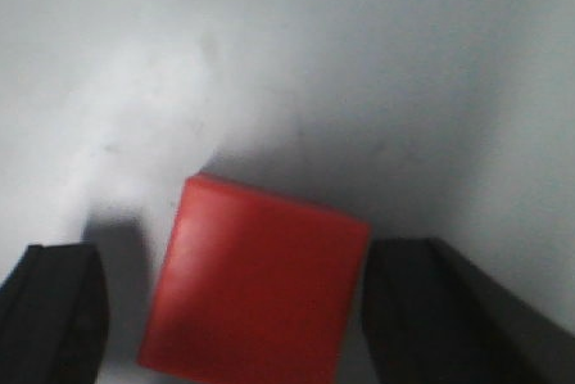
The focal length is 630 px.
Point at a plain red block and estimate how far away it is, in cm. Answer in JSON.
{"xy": [256, 283], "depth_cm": 11.5}
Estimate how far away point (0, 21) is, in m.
0.161
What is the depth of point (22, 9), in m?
0.161
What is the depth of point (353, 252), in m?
0.115
